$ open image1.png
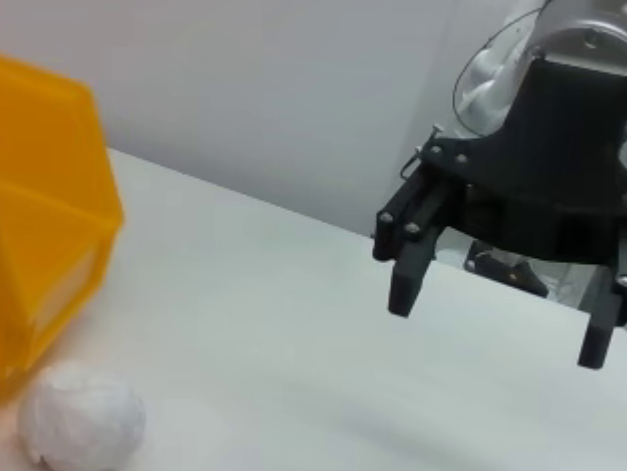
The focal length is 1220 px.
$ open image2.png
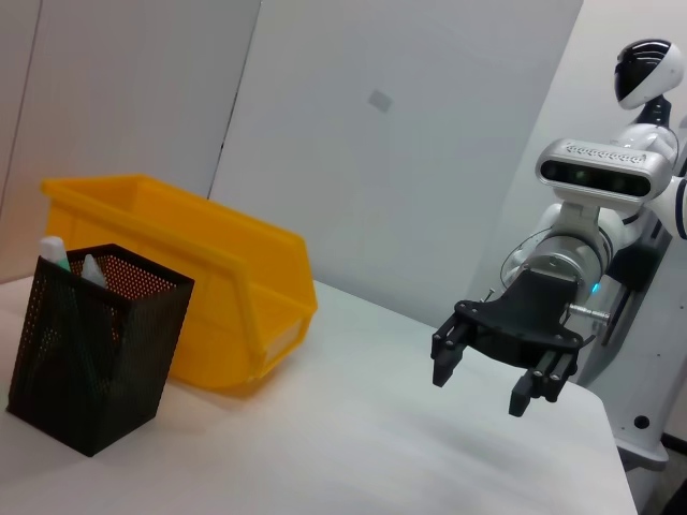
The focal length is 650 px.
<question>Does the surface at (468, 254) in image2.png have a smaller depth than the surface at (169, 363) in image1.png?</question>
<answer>No.</answer>
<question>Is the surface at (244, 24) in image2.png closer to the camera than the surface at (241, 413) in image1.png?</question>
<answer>No.</answer>
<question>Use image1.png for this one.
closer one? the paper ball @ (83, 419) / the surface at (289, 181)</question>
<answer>paper ball @ (83, 419)</answer>
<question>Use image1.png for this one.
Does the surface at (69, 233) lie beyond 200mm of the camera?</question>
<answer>Yes.</answer>
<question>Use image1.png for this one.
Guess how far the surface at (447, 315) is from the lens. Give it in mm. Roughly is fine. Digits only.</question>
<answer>798</answer>
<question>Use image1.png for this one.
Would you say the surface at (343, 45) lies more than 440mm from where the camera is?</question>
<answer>Yes.</answer>
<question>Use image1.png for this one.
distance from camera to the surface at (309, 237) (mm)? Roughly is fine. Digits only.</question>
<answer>852</answer>
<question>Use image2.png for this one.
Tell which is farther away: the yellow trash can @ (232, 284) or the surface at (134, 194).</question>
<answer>surface at (134, 194)</answer>
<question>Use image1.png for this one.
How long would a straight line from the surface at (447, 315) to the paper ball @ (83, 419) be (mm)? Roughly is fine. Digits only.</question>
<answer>366</answer>
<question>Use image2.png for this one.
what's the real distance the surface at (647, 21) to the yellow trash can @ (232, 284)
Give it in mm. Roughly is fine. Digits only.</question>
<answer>2262</answer>
